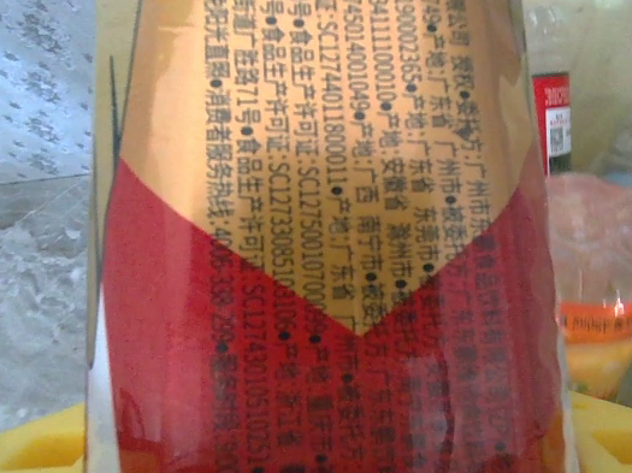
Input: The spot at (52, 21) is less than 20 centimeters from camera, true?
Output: No
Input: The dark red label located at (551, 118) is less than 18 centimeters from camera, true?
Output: No
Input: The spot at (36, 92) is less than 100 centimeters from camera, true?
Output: Yes
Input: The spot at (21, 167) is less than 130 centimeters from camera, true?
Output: Yes
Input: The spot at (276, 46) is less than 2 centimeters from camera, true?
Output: No
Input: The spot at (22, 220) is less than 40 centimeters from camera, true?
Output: No
